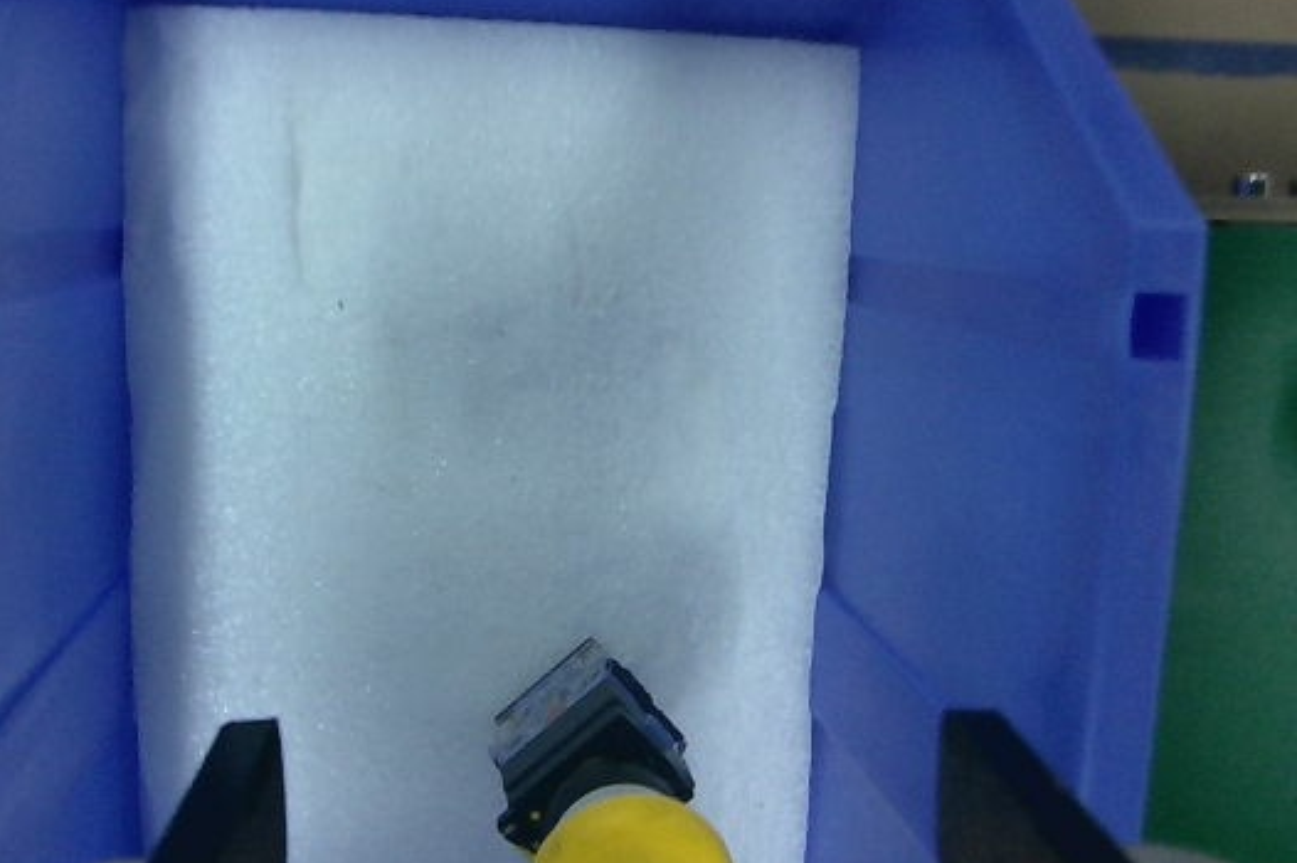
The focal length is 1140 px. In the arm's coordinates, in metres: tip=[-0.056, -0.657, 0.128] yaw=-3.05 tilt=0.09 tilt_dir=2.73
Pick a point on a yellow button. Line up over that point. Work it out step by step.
Yellow button: pixel (632, 861)
Where the gripper would land: (534, 529)
Gap right in the image ≈ 0.009 m
Gap up in the image ≈ -0.033 m
Image right, in the arm's axes = (cos(yaw), sin(yaw)) = (cos(-3.05), sin(-3.05)) = (-0.996, -0.091)
Image up, in the arm's axes = (-sin(yaw), cos(yaw)) = (0.091, -0.996)
Move = gap right * image right + gap up * image up = 0.009 * (-0.996, -0.091) + (-0.033) * (0.091, -0.996) = (-0.012, 0.032) m
New position = tip + move = (-0.056, -0.657) + (-0.012, 0.032) = (-0.068, -0.625) m
Distance to move = sqrt((-0.012)^2 + 0.032^2) = 0.034 m
Lined up to begin with (within 0.02 m)? 0.034 >= 0.02, so no
